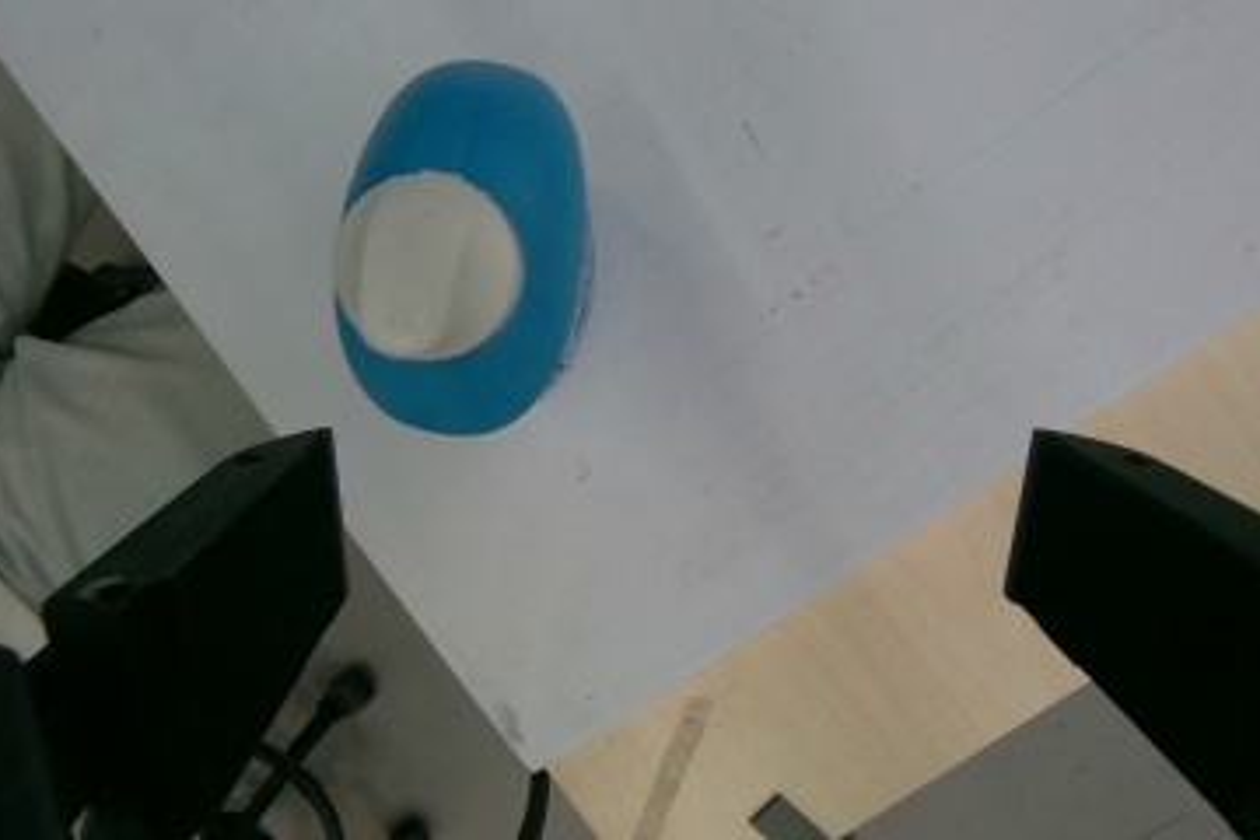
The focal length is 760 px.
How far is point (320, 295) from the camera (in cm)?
31.8
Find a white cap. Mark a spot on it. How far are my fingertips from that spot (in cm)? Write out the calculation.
Where the fingertips would meet: pixel (663, 477), depth ≈ 11.2 cm
White cap: pixel (428, 257), depth ≈ 12.3 cm
Ahead = object depth - fingertip depth = 12.3 - 11.2 = 1.1 cm
Right of the fingertips ≈ -3.7 cm
Down from the fingertips ≈ -3.5 cm
Total distance = √(ahead² + right² + down²) = √(1.1² + (-3.7)² + (-3.5)²) = 5.2 cm
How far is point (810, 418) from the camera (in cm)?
32.5
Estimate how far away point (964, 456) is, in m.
0.327
